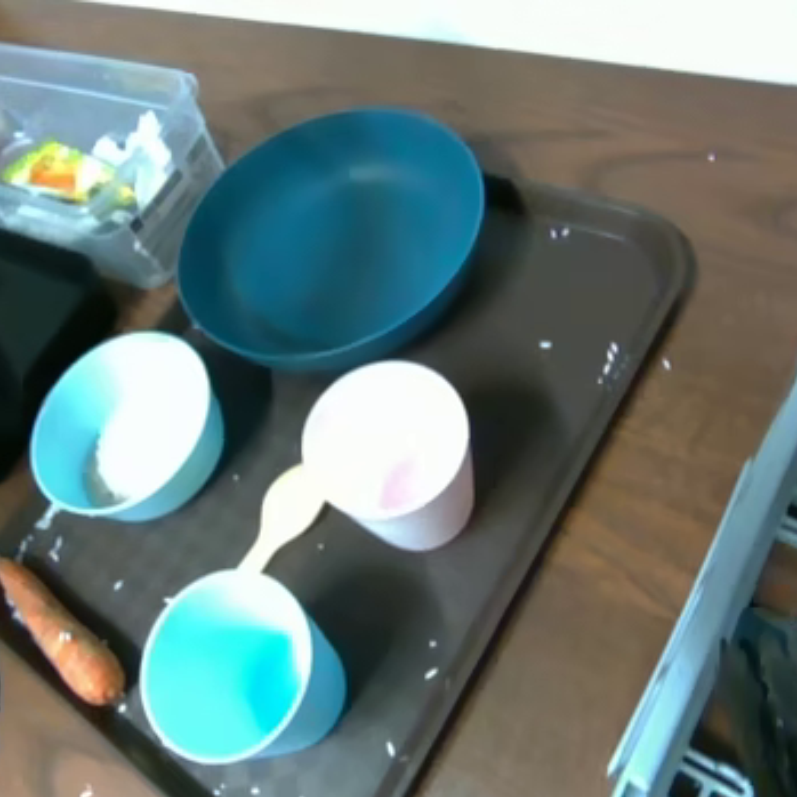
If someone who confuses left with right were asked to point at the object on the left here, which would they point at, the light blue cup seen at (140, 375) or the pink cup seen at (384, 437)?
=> the pink cup
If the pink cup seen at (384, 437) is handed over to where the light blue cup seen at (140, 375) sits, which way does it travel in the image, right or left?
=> left
